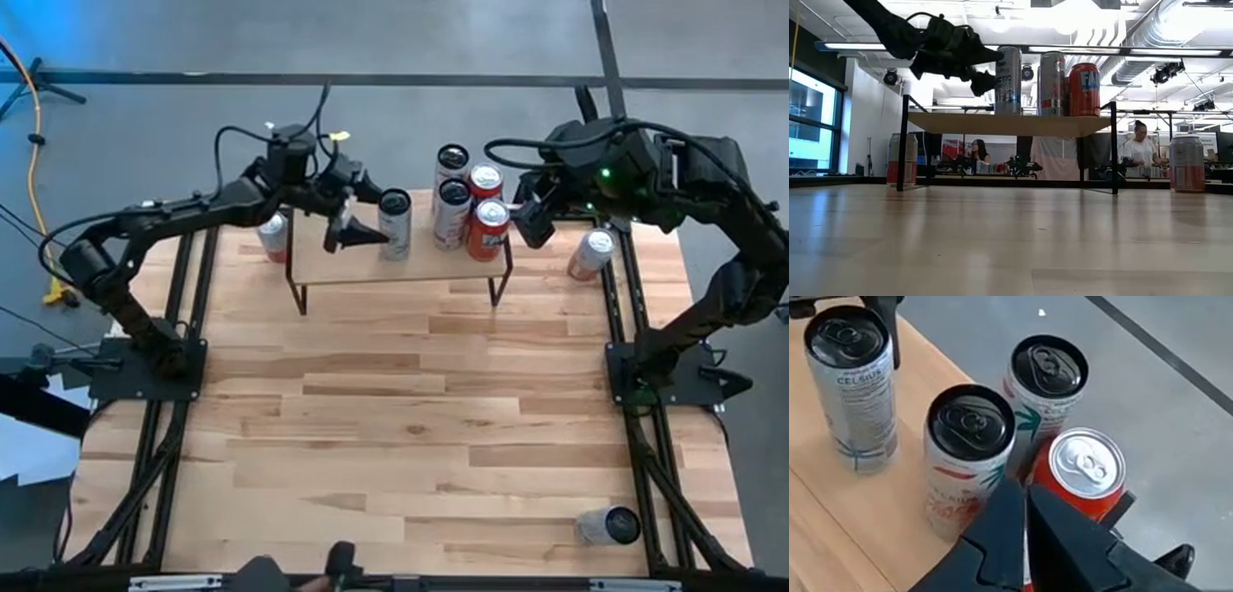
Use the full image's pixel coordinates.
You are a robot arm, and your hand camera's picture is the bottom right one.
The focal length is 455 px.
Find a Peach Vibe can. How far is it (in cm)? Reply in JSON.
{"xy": [971, 455], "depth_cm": 26.6}
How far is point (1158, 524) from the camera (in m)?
1.511
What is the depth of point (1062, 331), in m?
1.930
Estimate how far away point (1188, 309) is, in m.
2.112
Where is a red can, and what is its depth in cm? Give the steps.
Location: (1080, 485)
Edges: (1045, 446), (1123, 491)
Apparent span = √((1123 − 1045)² + (491 − 446)²) = 90 px
Real span ≈ 6.0 cm
Depth = focal length × real span ÷ apparent span = 455 × 6.0 ÷ 90 = 30.3 cm
